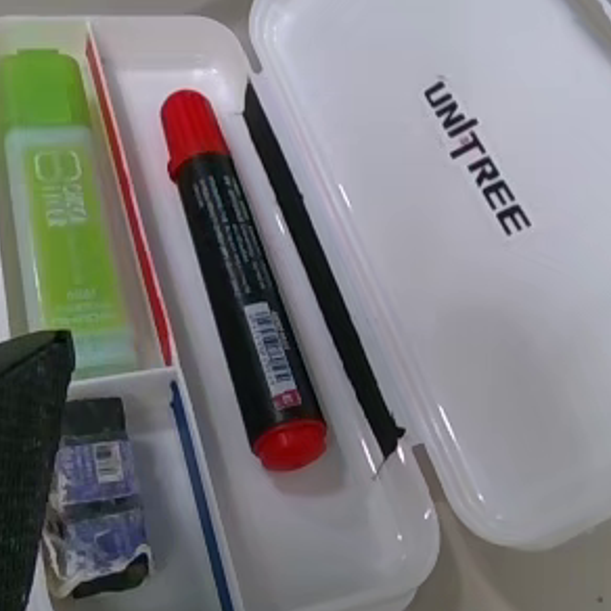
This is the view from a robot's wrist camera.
Could you tell me the width of the red marker at (241, 285)? Use a full sentence.
The width of the red marker at (241, 285) is 1.8 cm.
Checking: how far is the lime-green marker at (61, 212) from the red marker at (241, 285)? Use a full sentence.
The distance from the lime-green marker at (61, 212) to the red marker at (241, 285) is 5.4 cm.
